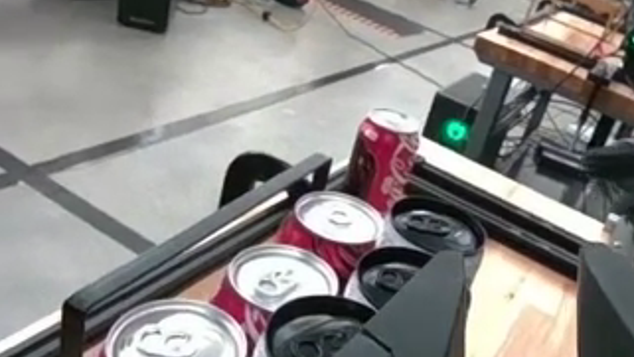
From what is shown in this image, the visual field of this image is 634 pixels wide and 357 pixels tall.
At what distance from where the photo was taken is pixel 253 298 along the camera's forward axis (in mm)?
315

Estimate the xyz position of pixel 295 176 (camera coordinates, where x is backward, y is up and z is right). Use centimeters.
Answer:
(-40.8, 0.1, -1.2)

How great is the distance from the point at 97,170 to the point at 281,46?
184.6 cm

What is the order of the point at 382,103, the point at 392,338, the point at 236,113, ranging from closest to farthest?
the point at 392,338, the point at 236,113, the point at 382,103

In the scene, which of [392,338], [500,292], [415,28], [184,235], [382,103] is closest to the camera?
[392,338]

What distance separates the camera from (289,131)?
2.969 m

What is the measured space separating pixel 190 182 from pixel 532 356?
1953 millimetres

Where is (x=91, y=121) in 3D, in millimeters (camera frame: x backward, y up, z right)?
(-2661, 222, -844)

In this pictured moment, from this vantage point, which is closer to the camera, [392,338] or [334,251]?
[392,338]

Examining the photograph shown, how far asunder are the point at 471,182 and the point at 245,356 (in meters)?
0.605

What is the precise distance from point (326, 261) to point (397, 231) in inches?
2.17

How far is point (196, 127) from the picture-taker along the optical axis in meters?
2.815

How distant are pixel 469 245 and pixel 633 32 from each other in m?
1.710

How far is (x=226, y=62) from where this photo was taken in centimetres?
353.4

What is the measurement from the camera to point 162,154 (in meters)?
2.557

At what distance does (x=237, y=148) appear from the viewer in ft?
8.893

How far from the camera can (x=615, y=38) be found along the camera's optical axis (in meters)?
1.918

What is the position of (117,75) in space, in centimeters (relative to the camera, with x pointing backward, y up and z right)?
(-308.0, 46.2, -87.1)

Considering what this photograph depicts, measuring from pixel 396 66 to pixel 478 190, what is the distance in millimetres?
3409

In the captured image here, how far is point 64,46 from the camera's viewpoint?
127.01 inches

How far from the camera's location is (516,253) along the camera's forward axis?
28.86 inches

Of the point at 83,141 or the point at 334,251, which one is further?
the point at 83,141

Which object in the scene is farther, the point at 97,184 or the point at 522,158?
the point at 522,158
